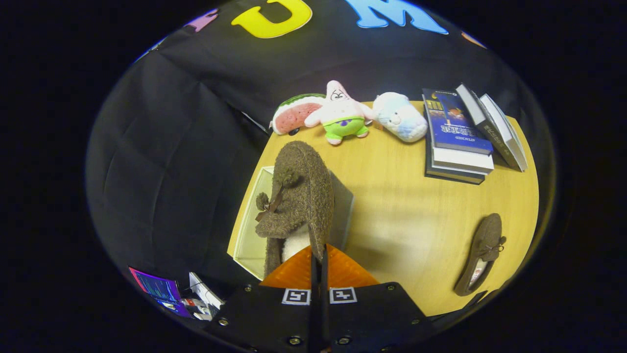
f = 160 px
Point column 211, row 227 lies at roughly 78.0 cm from the camera.
The watermelon plush @ column 294, row 113 lies at roughly 54.7 cm from the camera.
The round wooden desk @ column 406, row 215 lies at roughly 33.5 cm from the camera.
The pink starfish plush @ column 343, row 113 lies at roughly 42.1 cm from the camera.
Point column 202, row 126 lies at roughly 71.5 cm from the camera.
The pale blue-white plush @ column 400, row 116 lies at roughly 34.9 cm from the camera.
Looking through the camera, point column 202, row 151 is about 74.1 cm away.
When point column 361, row 139 and point column 420, row 220 are compared by distance to the camera, the closer is point column 420, row 220.
